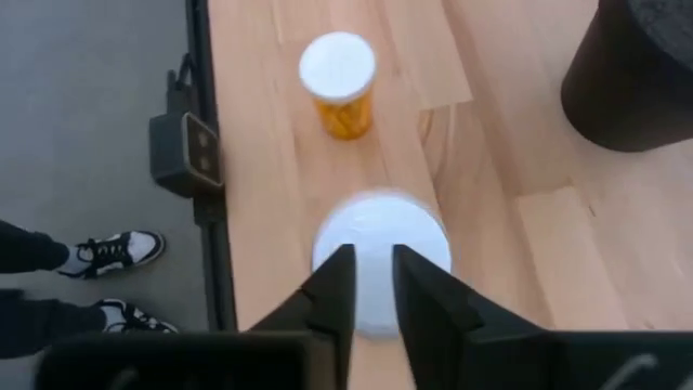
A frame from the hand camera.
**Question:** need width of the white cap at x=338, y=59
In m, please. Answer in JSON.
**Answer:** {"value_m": 0.045}

